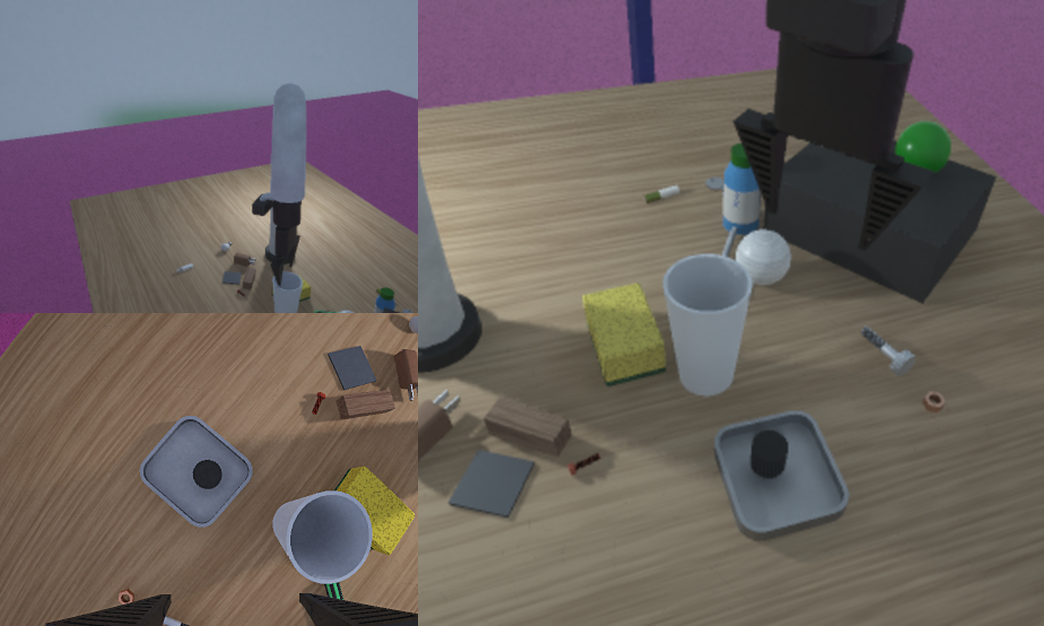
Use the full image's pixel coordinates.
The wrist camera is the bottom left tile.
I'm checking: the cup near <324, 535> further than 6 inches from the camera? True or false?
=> true
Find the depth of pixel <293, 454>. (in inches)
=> 13.3
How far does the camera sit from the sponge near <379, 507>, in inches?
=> 11.5
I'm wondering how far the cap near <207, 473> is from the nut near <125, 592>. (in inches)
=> 6.2
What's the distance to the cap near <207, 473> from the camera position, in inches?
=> 12.2
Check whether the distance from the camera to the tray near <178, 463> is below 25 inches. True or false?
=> true
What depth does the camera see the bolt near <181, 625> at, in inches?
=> 12.2
